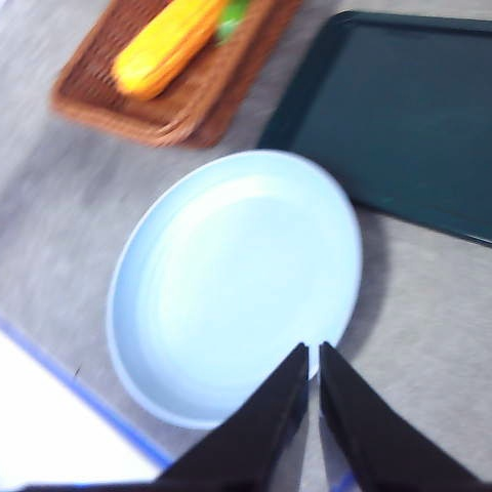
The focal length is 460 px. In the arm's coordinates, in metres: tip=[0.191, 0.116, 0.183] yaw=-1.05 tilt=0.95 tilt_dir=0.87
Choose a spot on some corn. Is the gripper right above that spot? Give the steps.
Corn: at (158, 53)
Where the gripper would land: (436, 429)
Offset right in the image ≈ -0.196 m
Offset up in the image ≈ 0.319 m
Image right, in the arm's axes = (cos(yaw), sin(yaw)) = (cos(-1.05), sin(-1.05)) = (0.498, -0.867)
Image up, in the arm's axes = (-sin(yaw), cos(yaw)) = (0.867, 0.498)
Move = offset right * image right + offset up * image up = -0.196 * (0.498, -0.867) + 0.319 * (0.867, 0.498) = (0.179, 0.329) m
Goal = tip + move = (0.191, 0.116) + (0.179, 0.329) = (0.370, 0.445) m
Length of the move = sqrt(0.179^2 + 0.329^2) = 0.375 m
Lined up (within 0.02 m)? 0.375 >= 0.02, so no
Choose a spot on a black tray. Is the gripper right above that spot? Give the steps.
Black tray: at (480, 130)
Where the gripper would land: (436, 429)
Offset right in the image ≈ 0.054 m
Offset up in the image ≈ 0.183 m
Image right, in the arm's axes = (cos(yaw), sin(yaw)) = (cos(-1.05), sin(-1.05)) = (0.498, -0.867)
Image up, in the arm's axes = (-sin(yaw), cos(yaw)) = (0.867, 0.498)
Move = offset right * image right + offset up * image up = 0.054 * (0.498, -0.867) + 0.183 * (0.867, 0.498) = (0.186, 0.044) m
Goal = tip + move = (0.191, 0.116) + (0.186, 0.044) = (0.377, 0.160) m
Length of the move = sqrt(0.186^2 + 0.044^2) = 0.191 m
Lined up (within 0.02 m)? 0.191 >= 0.02, so no
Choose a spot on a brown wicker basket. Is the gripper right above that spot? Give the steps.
Brown wicker basket: at (193, 113)
Where the gripper would land: (436, 429)
Offset right in the image ≈ -0.138 m
Offset up in the image ≈ 0.218 m
Image right, in the arm's axes = (cos(yaw), sin(yaw)) = (cos(-1.05), sin(-1.05)) = (0.498, -0.867)
Image up, in the arm's axes = (-sin(yaw), cos(yaw)) = (0.867, 0.498)
Move = offset right * image right + offset up * image up = -0.138 * (0.498, -0.867) + 0.218 * (0.867, 0.498) = (0.120, 0.228) m
Goal = tip + move = (0.191, 0.116) + (0.120, 0.228) = (0.311, 0.344) m
Length of the move = sqrt(0.120^2 + 0.228^2) = 0.258 m
Lined up (within 0.02 m)? 0.258 >= 0.02, so no
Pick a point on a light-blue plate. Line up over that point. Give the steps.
Light-blue plate: at (238, 269)
Where the gripper would land: (436, 429)
Offset right in the image ≈ -0.132 m
Offset up in the image ≈ 0.117 m
Image right, in the arm's axes = (cos(yaw), sin(yaw)) = (cos(-1.05), sin(-1.05)) = (0.498, -0.867)
Image up, in the arm's axes = (-sin(yaw), cos(yaw)) = (0.867, 0.498)
Move = offset right * image right + offset up * image up = -0.132 * (0.498, -0.867) + 0.117 * (0.867, 0.498) = (0.036, 0.173) m
Goal = tip + move = (0.191, 0.116) + (0.036, 0.173) = (0.227, 0.289) m
Length of the move = sqrt(0.036^2 + 0.173^2) = 0.177 m
Lined up already (within 0.02 m)? 0.177 >= 0.02, so no
